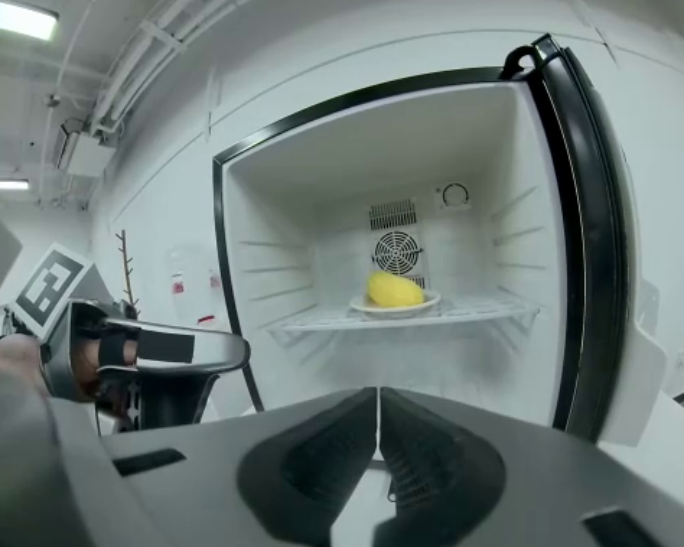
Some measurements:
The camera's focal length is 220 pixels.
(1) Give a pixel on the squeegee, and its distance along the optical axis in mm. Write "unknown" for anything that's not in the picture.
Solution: unknown
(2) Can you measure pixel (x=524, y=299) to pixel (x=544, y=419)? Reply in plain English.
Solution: About 146 mm.
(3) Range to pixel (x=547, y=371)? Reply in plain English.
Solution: Approximately 154 mm.
